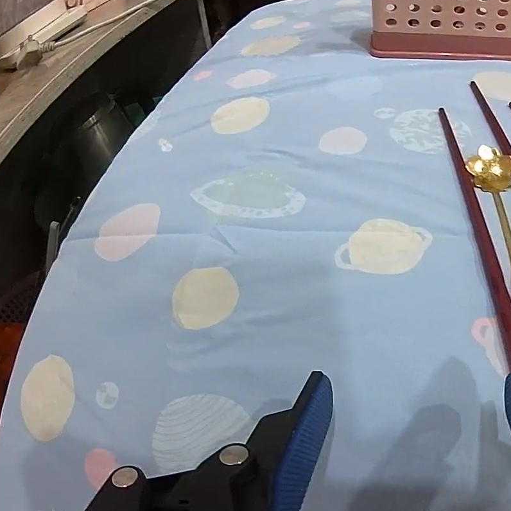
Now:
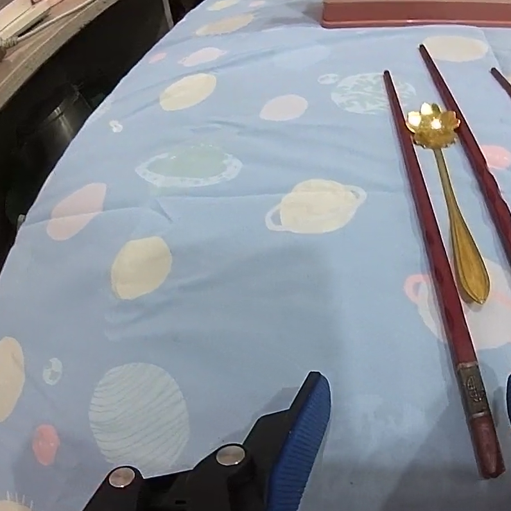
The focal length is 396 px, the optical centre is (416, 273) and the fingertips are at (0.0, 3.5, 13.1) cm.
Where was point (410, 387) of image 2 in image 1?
[477, 422]
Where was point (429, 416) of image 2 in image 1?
[493, 449]
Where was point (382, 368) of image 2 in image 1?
[452, 405]
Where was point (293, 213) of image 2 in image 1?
[362, 252]
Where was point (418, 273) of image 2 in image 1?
[485, 316]
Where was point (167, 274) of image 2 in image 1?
[234, 307]
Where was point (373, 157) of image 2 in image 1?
[436, 198]
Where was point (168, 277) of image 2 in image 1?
[235, 310]
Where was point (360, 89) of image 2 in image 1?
[417, 126]
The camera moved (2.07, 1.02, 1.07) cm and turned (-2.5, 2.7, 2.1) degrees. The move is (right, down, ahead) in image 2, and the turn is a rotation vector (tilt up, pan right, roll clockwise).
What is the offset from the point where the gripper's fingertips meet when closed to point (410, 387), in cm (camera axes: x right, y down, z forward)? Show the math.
Match in image 1: (477, 422)
Lens distortion: too large to triangulate
Estimated depth ≈ 13.1 cm
Right of the camera = (x - centre x) · depth / focal length = (410 - 416) · 13.1 / 396 = -0.2 cm
Down from the camera = (y - centre y) · depth / focal length = (387 - 273) · 13.1 / 396 = 3.8 cm
Offset = (right, down, depth) - fingertips = (-0.2, 3.8, 13.1) - (0.0, 3.5, 13.1) = (-0.2, 0.3, 0.0) cm
If I closed now, would that point be between the fingertips? yes
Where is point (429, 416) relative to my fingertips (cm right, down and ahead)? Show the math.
Match in image 1: (493, 449)
Lens distortion: too large to triangulate
Estimated depth ≈ 12.6 cm
Right of the camera ≈ 0.4 cm
Down from the camera ≈ 4.8 cm
Offset = (right, down, depth) - fingertips = (0.4, 4.8, 12.6) - (0.0, 3.5, 13.1) = (0.4, 1.3, -0.5) cm
If I closed now, would that point be between the fingertips? maybe
